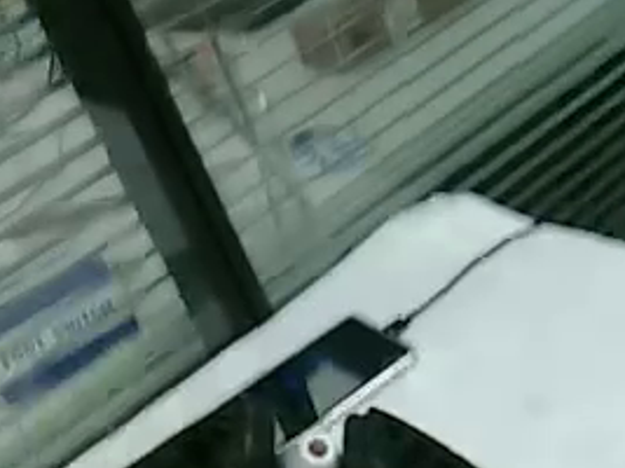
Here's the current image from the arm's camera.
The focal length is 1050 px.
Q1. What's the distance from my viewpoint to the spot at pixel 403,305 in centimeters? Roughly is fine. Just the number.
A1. 75

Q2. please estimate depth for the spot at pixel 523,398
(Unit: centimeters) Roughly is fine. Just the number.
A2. 61

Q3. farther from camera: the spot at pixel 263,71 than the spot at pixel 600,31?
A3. no

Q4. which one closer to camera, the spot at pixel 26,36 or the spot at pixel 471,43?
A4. spot at pixel 26,36

